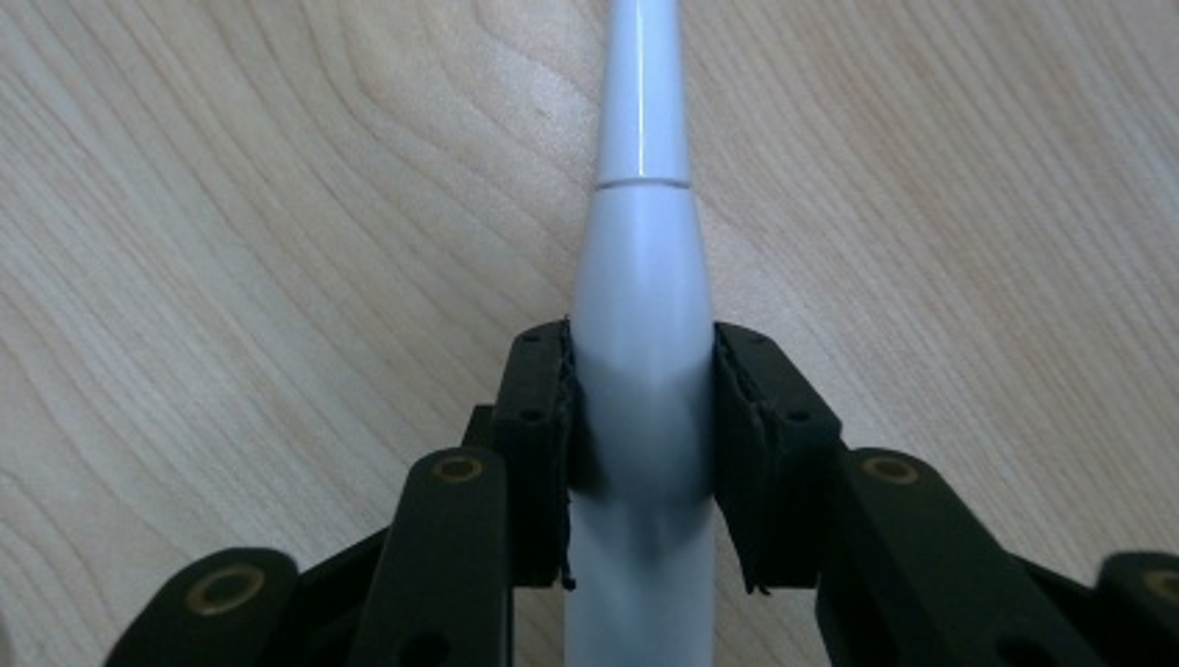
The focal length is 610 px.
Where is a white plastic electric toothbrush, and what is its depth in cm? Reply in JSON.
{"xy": [640, 509], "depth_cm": 8.5}
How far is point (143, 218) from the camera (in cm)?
11.2
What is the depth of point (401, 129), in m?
0.11
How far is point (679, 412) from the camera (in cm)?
8.6
